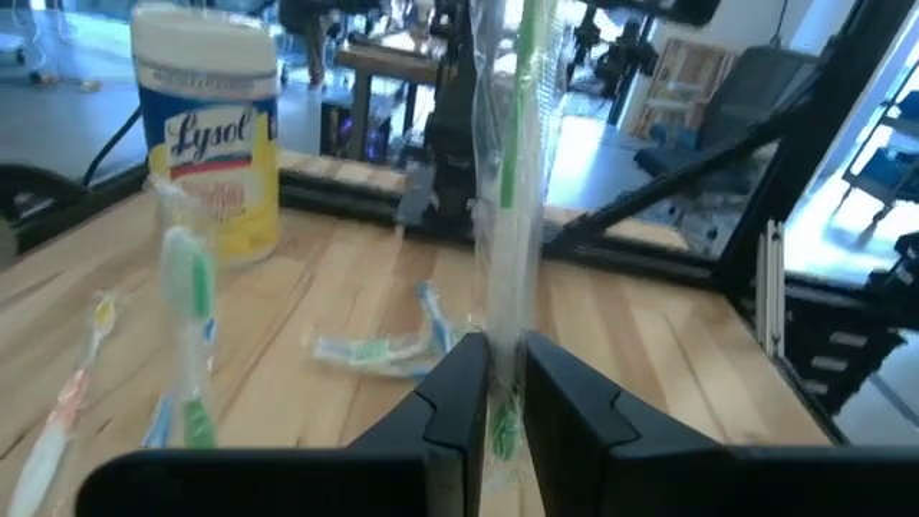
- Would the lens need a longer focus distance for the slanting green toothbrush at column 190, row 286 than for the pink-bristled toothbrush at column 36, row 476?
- no
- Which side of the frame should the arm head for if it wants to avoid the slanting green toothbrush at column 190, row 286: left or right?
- right
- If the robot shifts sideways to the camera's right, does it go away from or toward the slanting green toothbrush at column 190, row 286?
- away from
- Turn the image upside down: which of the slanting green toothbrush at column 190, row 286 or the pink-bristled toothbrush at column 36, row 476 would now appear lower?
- the slanting green toothbrush
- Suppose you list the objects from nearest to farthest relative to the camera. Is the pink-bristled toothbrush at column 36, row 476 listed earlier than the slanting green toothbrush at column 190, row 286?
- no
